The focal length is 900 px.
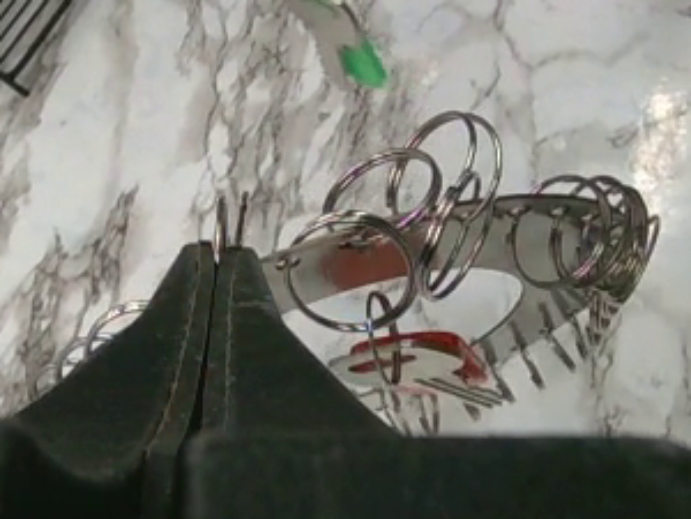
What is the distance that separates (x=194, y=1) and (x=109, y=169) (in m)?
0.118

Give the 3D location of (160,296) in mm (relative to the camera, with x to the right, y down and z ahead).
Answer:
(-24, 5, 118)

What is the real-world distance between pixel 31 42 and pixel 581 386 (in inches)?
16.27

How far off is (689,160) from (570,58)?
76mm

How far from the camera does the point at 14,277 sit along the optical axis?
521mm

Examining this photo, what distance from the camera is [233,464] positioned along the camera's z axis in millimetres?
35

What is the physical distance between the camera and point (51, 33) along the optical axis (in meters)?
0.580

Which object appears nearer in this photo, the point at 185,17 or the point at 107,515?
the point at 107,515

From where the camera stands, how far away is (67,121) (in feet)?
1.799

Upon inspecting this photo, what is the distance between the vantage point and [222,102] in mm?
507

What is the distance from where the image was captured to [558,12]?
447 mm

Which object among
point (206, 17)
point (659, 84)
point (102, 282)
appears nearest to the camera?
point (659, 84)

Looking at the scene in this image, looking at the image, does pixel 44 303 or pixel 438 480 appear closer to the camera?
pixel 438 480

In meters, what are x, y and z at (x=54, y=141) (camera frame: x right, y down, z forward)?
(-0.182, -0.073, 0.546)

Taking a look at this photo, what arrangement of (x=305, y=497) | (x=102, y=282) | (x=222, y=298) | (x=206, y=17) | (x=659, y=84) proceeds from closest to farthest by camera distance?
(x=305, y=497) < (x=222, y=298) < (x=659, y=84) < (x=102, y=282) < (x=206, y=17)

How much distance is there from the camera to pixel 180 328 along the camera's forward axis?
107 mm

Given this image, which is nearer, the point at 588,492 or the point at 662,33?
the point at 588,492

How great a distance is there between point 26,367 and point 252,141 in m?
0.177

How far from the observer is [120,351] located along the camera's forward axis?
0.099 m

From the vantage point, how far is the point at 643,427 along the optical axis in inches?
14.72

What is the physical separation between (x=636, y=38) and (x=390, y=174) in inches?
5.19

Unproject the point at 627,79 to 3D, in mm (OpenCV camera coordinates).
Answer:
(129, -83, 422)

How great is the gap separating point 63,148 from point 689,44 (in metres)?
0.355
